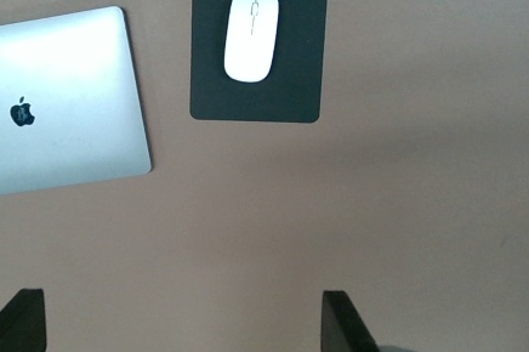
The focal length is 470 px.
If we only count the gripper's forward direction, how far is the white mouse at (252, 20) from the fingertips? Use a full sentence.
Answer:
Only counting the approach direction, the white mouse at (252, 20) is forward of the fingertip plane by 0.407 m.
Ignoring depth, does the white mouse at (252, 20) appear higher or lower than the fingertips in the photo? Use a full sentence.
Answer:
The white mouse at (252, 20) is higher in the photo.
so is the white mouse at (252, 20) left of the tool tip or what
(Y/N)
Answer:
N
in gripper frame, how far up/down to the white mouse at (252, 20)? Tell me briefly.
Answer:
Go 0.166 m up.
